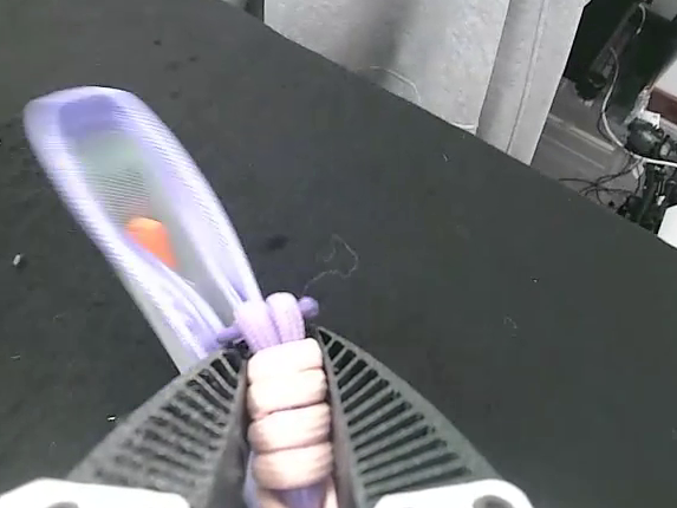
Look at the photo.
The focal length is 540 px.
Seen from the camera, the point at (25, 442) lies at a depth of 0.28 meters.
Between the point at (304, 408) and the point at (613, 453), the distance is 0.27 meters.
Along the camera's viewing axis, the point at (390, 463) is 0.09 meters out.
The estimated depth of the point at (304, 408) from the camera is 0.12 meters.
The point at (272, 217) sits 0.34 meters from the camera.
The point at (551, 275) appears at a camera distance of 0.35 meters.
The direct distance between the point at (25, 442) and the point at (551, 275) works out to 0.32 meters.
